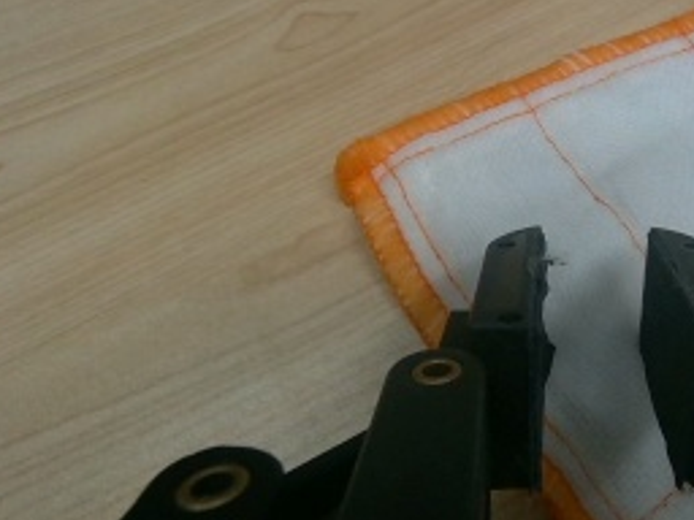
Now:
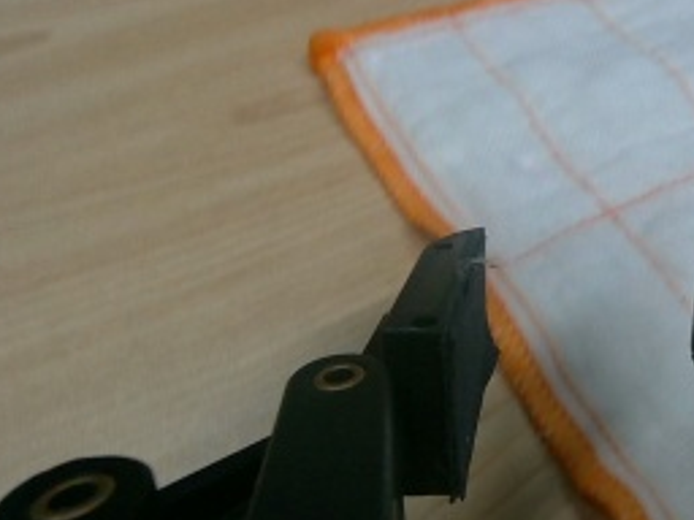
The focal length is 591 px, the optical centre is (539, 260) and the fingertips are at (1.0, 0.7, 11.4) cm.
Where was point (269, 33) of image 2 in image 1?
[282, 140]
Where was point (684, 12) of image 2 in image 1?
out of view
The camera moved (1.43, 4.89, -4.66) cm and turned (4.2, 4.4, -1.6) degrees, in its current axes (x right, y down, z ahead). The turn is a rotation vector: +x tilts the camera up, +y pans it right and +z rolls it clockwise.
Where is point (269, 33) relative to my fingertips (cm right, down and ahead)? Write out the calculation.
Match in image 1: (282, 140)
Lens distortion: small
With the camera's turn undone = (282, 140) rotated by (-4.2, -4.4, 1.6) degrees = (233, 173)
Disparity in y = 173 - 33 = 140 px
Pixels from centre = 173 - 260 = -87 px
Depth = (focal length · move down - pixels from centre · move ahead) / disparity = (591 · 4.89 - (-87) · (-4.66)) / 140 = (2889.99 - 405.42) / 140 = 2484.57 / 140 = 17.7 cm
Right of the camera ≈ -8.2 cm
Down from the camera ≈ -6.9 cm
Offset = (right, down, depth) - fingertips = (-8.2, -6.9, 17.7) - (1.0, 0.7, 11.4) = (-9.2, -7.6, 6.3) cm
Is that point where the fingertips would close? no
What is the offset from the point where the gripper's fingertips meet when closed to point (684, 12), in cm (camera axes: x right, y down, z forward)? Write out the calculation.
Match in image 1: out of view, so can't triangulate
Estimated depth ≈ 20.2 cm
Right of the camera = (x - centre x) · depth / focal length = (684 - 539) · 20.2 / 591 = 5.0 cm
Down from the camera = (y - centre y) · depth / focal length = (12 - 260) · 20.2 / 591 = -8.5 cm
Offset = (right, down, depth) - fingertips = (5.0, -8.5, 20.2) - (1.0, 0.7, 11.4) = (4.0, -9.2, 8.8) cm
Is that point where the fingertips would close? no
